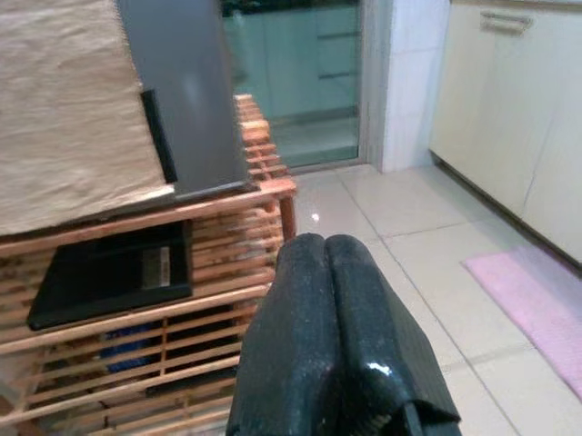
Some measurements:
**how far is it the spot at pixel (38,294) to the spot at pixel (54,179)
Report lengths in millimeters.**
The estimated distance from the spot at pixel (54,179) to the spot at pixel (38,294) is 259 mm.

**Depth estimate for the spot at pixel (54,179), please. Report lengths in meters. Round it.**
The distance between the lens and the spot at pixel (54,179) is 0.41 m.

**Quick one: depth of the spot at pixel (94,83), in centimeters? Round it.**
The distance between the lens and the spot at pixel (94,83) is 37 cm.

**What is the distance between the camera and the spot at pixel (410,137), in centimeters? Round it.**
From where the picture was taken, the spot at pixel (410,137) is about 152 cm away.

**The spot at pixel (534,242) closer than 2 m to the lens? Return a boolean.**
true

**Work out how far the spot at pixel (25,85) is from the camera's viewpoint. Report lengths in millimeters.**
The spot at pixel (25,85) has a depth from the camera of 359 mm.

